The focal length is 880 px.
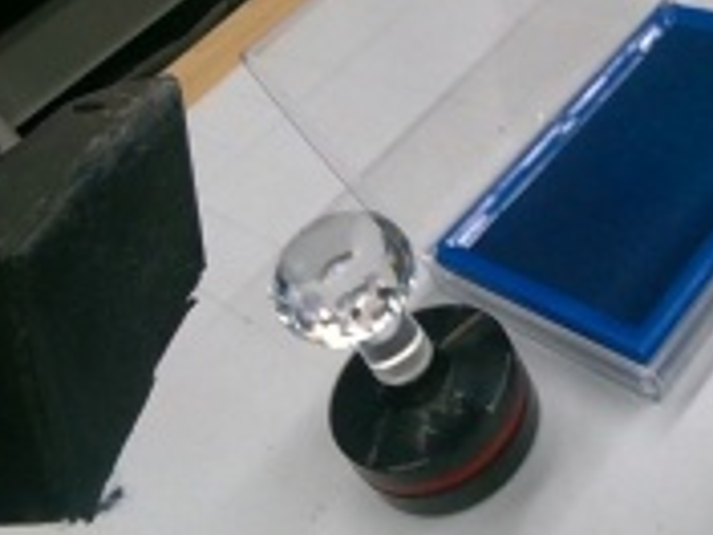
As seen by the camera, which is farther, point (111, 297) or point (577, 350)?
point (577, 350)

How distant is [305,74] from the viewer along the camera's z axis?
26.0 centimetres

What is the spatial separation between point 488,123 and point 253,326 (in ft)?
0.357

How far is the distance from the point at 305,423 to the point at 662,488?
11.1 cm

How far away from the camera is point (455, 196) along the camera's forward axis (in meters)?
0.313

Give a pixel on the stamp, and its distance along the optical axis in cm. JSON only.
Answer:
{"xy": [403, 358], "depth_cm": 22.3}

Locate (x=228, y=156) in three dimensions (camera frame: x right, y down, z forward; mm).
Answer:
(-56, -50, 402)

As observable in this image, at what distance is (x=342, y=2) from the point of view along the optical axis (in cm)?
26.1

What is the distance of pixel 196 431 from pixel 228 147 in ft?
0.504

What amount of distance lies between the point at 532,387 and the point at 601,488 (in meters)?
0.034

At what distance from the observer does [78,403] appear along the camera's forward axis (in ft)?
0.267

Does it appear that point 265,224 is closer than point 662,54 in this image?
No

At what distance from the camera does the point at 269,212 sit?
1.174 ft

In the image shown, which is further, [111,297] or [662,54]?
[662,54]

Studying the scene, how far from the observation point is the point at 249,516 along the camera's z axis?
0.862 feet

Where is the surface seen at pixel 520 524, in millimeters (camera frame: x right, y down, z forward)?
(41, 63, 220)

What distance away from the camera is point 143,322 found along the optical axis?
9.4cm

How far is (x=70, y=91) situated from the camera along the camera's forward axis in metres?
1.761
